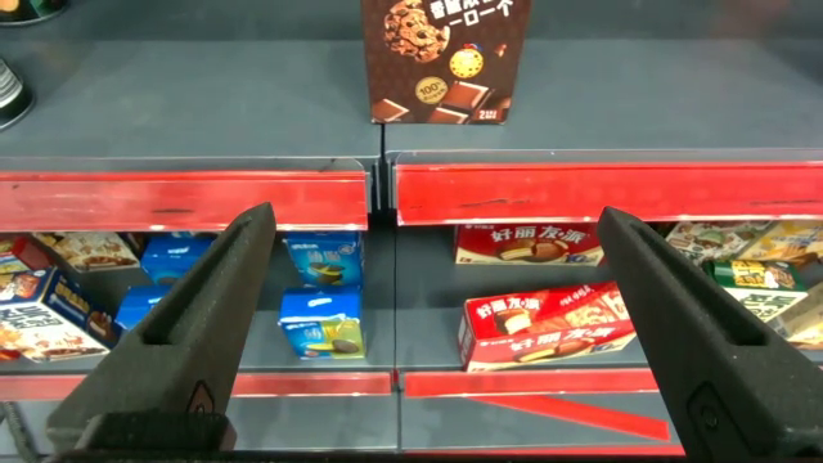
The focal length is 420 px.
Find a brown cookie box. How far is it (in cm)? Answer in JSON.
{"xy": [443, 58], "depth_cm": 25.7}
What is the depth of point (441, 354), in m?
0.624
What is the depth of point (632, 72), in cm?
34.4
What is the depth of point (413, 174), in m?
0.282
